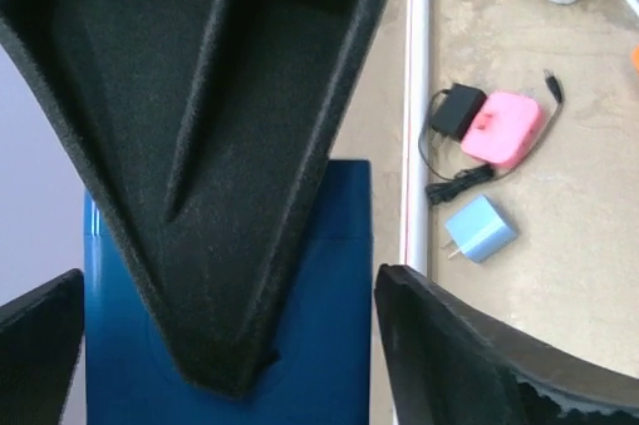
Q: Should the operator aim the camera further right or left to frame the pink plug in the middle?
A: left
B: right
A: B
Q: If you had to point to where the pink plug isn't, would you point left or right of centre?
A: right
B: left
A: B
